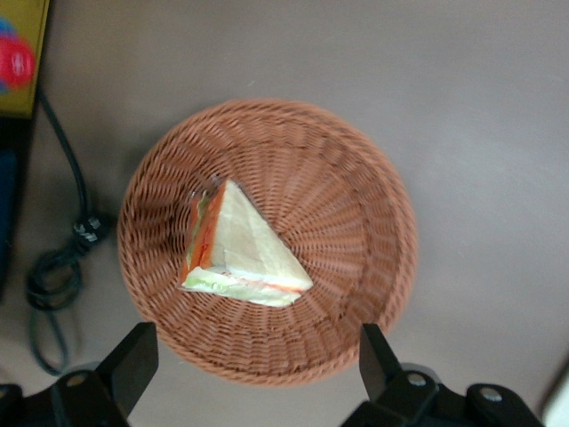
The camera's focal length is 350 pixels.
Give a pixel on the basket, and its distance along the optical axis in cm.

[347, 178], 35.5 centimetres

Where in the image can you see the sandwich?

[241, 252]

